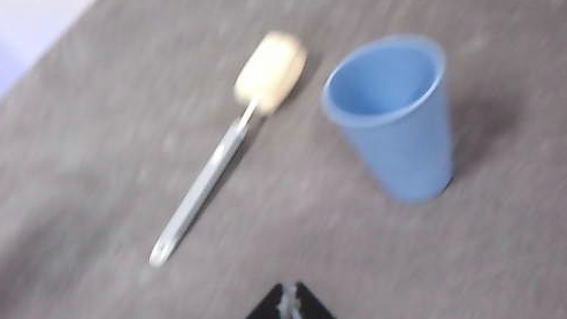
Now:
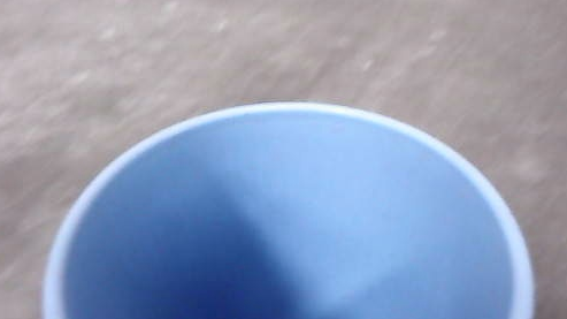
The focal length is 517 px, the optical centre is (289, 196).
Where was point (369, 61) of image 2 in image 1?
[388, 3]
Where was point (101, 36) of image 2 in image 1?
[219, 32]
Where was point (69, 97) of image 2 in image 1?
[223, 75]
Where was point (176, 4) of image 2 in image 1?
out of view
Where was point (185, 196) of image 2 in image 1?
[338, 87]
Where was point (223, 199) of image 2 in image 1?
[347, 86]
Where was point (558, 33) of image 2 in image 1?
out of view
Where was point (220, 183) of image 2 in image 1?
[346, 81]
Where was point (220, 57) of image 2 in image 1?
[298, 25]
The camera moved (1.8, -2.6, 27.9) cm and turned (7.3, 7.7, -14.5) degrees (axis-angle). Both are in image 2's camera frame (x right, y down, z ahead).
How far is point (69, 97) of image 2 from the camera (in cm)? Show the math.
Match in image 1: (223, 75)
Lens distortion: small
Without the rotation = (223, 75) rotated by (-7.3, -7.7, 14.5) degrees = (178, 119)
Parallax in x = 178 − 69 = 109 px
Pixels from centre = 178 − 289 = -111 px
Depth = (focal length × move right − pixels from centre × move ahead) ÷ parallax = (517 × 1.8 − (-111) × 27.9) ÷ 109 = (930.6 − (-3096.9)) ÷ 109 = 4027.5 ÷ 109 = 36.9 cm
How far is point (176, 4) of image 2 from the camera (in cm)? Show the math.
Match in image 1: out of view, so can't triangulate
Depth by eye ≈ 50.1 cm
